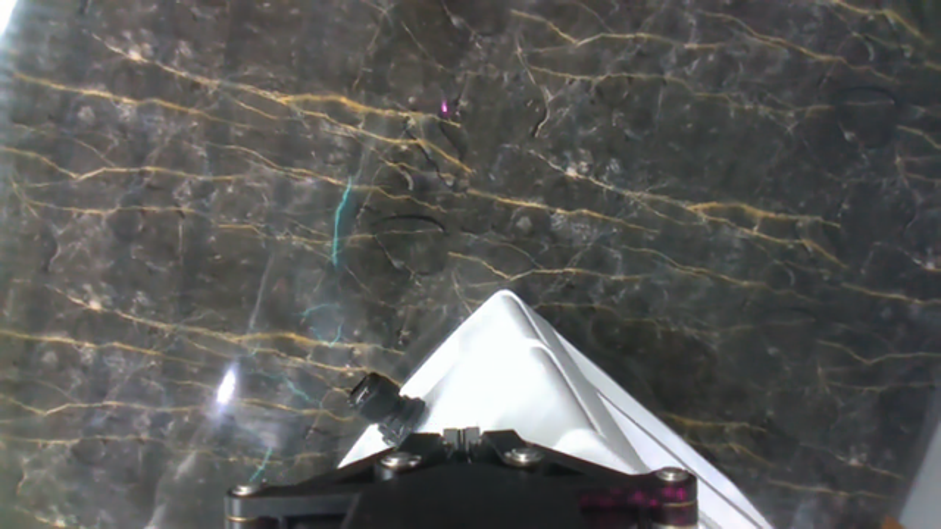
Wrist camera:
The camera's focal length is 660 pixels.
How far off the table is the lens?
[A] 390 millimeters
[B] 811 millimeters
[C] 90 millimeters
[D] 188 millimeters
A
